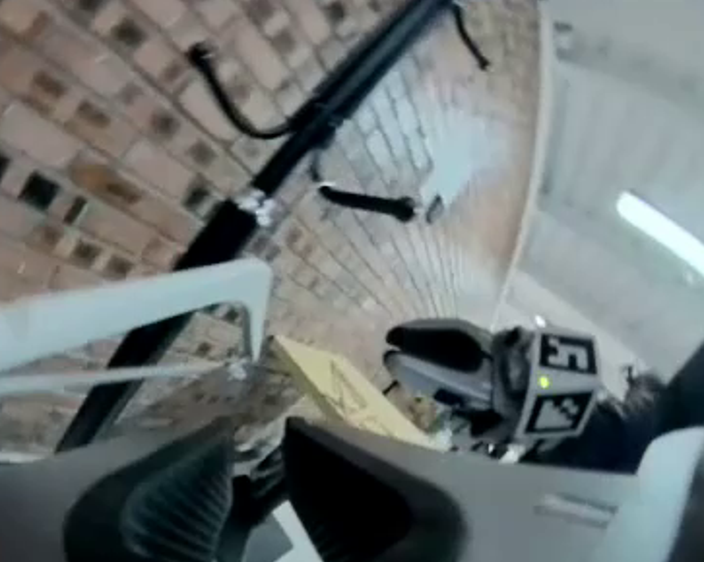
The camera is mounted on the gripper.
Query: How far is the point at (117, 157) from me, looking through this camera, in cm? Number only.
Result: 30.7
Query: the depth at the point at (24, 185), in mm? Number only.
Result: 218
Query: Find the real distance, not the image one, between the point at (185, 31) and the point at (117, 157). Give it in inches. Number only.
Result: 8.2
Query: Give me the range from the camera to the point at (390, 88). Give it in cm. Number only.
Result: 63.4
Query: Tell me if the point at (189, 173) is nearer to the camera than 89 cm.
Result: Yep.
